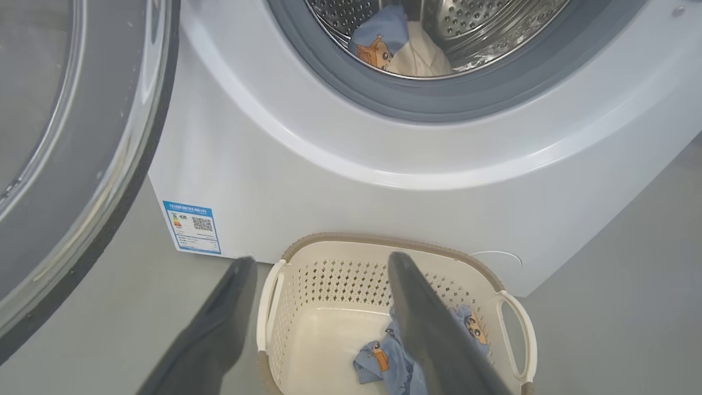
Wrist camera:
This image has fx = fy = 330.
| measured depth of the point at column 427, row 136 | 364mm. |
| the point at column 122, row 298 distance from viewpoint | 448mm. |
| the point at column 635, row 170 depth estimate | 365mm. |
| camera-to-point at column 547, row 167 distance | 365mm. |
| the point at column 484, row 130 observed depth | 355mm. |
